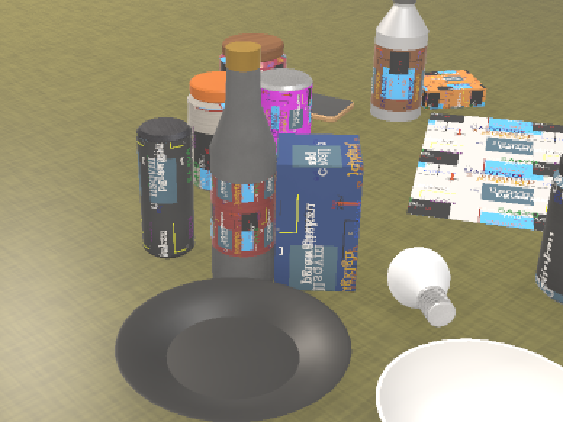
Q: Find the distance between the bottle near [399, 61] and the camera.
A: approx. 117.4 centimeters
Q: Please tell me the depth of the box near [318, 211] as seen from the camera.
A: approx. 81.2 centimeters
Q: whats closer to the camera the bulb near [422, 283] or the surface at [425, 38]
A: the bulb near [422, 283]
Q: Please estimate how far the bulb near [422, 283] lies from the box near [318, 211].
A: approx. 11.1 centimeters
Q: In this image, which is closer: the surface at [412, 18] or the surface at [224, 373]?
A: the surface at [224, 373]
